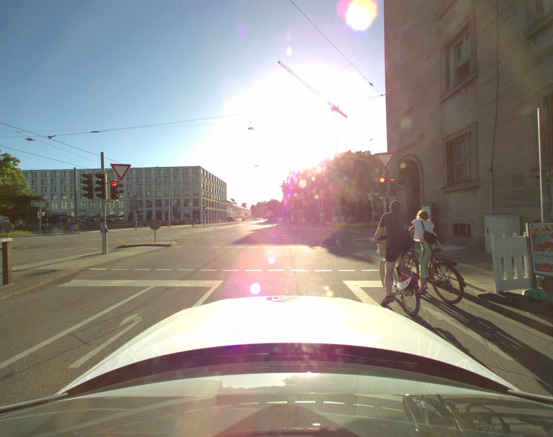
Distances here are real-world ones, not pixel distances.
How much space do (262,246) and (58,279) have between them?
7825mm

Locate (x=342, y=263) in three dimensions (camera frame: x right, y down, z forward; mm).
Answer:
(2122, 1568, 7121)

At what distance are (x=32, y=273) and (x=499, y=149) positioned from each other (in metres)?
15.1

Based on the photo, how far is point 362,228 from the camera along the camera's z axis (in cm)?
2380

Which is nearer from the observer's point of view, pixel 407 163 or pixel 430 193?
pixel 430 193

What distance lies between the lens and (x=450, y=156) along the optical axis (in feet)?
30.1

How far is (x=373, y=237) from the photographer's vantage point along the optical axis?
4.23 metres

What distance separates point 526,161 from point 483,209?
199cm

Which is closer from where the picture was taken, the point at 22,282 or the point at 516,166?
the point at 22,282

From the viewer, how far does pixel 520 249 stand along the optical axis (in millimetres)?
3703

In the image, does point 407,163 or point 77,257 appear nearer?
point 77,257

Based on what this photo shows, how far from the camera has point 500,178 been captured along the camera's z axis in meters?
7.07

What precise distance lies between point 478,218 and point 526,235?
5.28 m

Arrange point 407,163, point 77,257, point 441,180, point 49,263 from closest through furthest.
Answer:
point 49,263 → point 77,257 → point 441,180 → point 407,163

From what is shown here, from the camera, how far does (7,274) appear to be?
588 centimetres

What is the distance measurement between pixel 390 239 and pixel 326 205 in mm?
40746

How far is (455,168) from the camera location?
8.74 m

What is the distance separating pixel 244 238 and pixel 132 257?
8.28m

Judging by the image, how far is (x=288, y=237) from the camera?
17.0m

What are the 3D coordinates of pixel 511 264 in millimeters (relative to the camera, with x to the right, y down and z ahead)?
(4080, 824, 3656)

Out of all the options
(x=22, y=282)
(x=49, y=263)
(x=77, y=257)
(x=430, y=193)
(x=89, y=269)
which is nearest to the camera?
(x=22, y=282)

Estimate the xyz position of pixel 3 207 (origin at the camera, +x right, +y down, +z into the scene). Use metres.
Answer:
(-49.45, -1.74, 36.93)

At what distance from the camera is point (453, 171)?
29.7 feet
